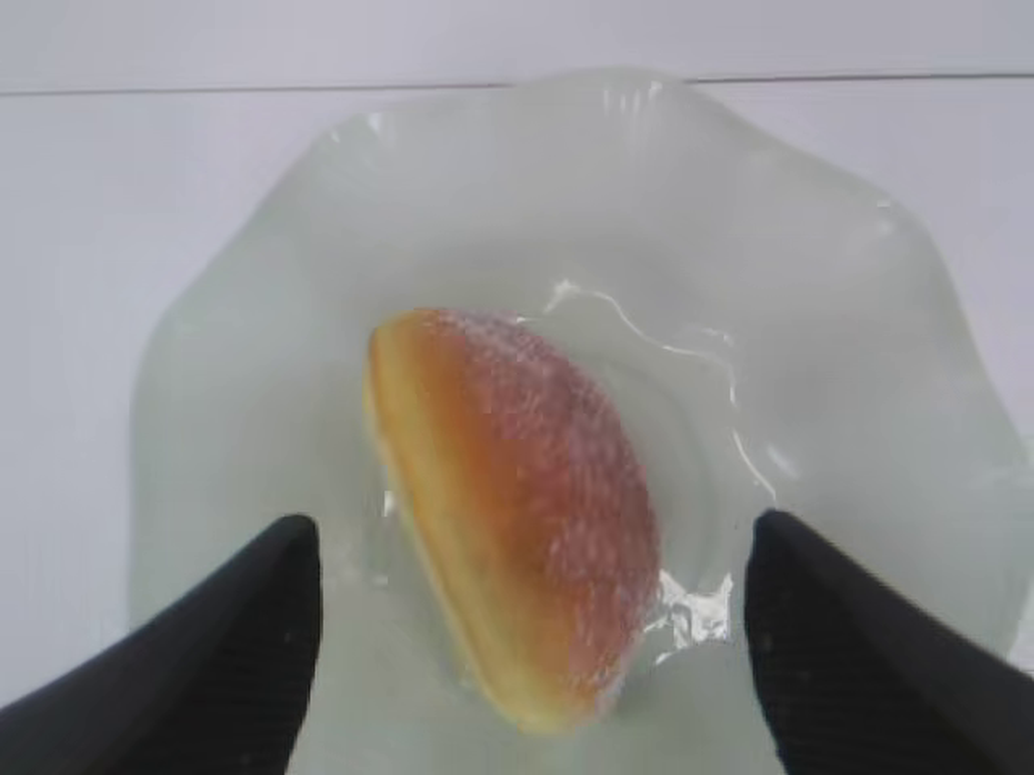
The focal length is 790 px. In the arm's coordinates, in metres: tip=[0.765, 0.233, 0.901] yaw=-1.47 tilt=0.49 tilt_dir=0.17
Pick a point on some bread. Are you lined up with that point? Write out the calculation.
Bread: at (517, 509)
Going straight down, the gripper lands at: (536, 551)
Offset right in the picture ~ -0.004 m
Offset up in the picture ~ 0.007 m
Picture right, in the arm's axes = (cos(yaw), sin(yaw)) = (cos(-1.47), sin(-1.47)) = (0.101, -0.995)
Picture up, in the arm's axes = (-sin(yaw), cos(yaw)) = (0.995, 0.101)
Move = offset right * picture right + offset up * picture up = -0.004 * (0.101, -0.995) + 0.007 * (0.995, 0.101) = (0.007, 0.005) m
Target = tip + move = (0.765, 0.233) + (0.007, 0.005) = (0.772, 0.238) m
Distance to move = sqrt(0.007**2 + 0.005**2) = 0.009 m
Lined up (within 0.02 m)? 0.009 < 0.02, so yes
